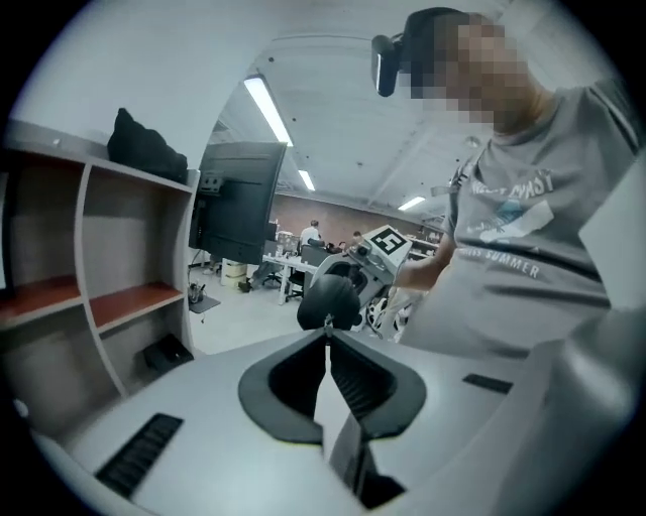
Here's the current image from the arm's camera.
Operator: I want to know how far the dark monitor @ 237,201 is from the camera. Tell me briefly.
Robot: Around 76 cm.
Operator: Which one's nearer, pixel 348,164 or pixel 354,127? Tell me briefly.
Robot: pixel 354,127
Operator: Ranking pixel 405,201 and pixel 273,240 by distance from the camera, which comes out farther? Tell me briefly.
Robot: It's pixel 405,201.
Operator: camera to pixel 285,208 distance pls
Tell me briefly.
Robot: Roughly 452 cm from the viewpoint.
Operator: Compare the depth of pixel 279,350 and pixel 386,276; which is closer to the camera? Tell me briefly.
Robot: Pixel 279,350 is closer.
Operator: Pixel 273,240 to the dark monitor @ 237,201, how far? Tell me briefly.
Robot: My estimate is 166 cm.
